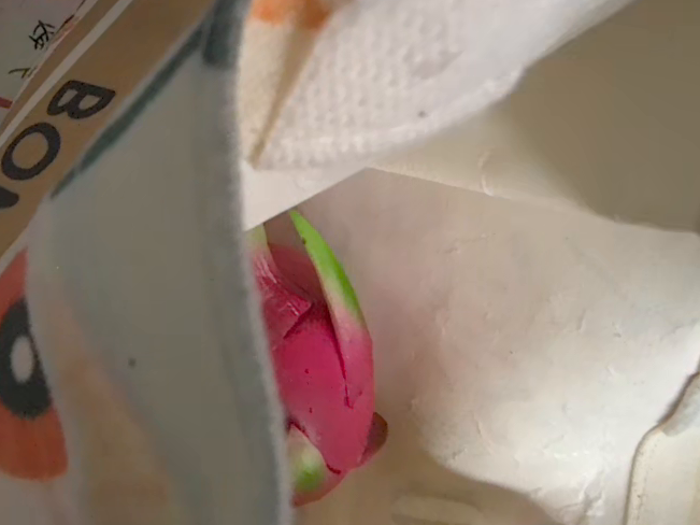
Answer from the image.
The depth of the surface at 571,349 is 23cm.
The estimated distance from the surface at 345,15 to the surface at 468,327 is 18cm.
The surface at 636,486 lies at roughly 26cm from the camera.
